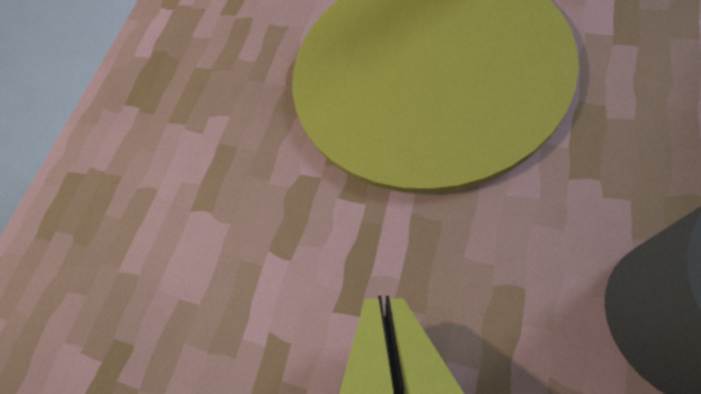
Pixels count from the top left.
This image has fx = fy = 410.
<question>depth from camera for the coaster seen at x=434, y=88</question>
<answer>Roughly 14.3 centimetres.</answer>
<question>Camera-to-spot at x=215, y=95 range?</question>
<answer>Roughly 16.7 centimetres.</answer>
<question>Find the distance between the spot at x=542, y=96 and the camera.</question>
<answer>Roughly 13.3 centimetres.</answer>
<question>Give the depth of the spot at x=208, y=313 relative to the camera.</question>
<answer>Roughly 13.1 centimetres.</answer>
<question>Measure the spot at x=564, y=259 to the coaster seen at x=434, y=88, straight line.</question>
<answer>Roughly 6.9 centimetres.</answer>
<question>What's the range from the camera to the spot at x=596, y=243?</question>
<answer>Roughly 11.7 centimetres.</answer>
<question>What distance separates the spot at x=564, y=259 from the camera?</question>
<answer>Roughly 11.6 centimetres.</answer>
<question>Guess how far the spot at x=3, y=141 is from the lens.</question>
<answer>Roughly 106.6 centimetres.</answer>
